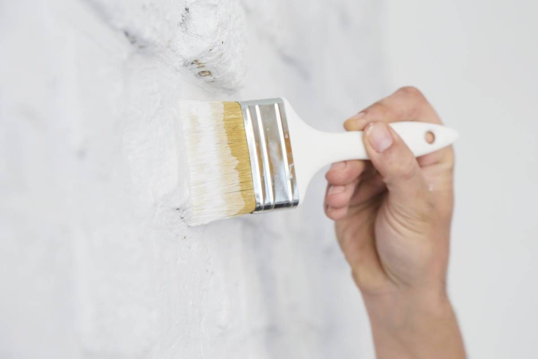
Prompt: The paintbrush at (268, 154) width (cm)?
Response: around 6.7 cm

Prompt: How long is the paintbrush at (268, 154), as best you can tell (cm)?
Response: around 16.6 cm

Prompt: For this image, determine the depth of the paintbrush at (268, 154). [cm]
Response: around 53.9 cm

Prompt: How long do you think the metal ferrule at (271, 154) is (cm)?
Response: around 6.8 cm

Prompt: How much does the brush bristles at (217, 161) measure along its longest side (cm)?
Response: around 7.1 cm

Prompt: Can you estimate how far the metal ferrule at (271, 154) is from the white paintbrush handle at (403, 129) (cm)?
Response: around 12.6 cm

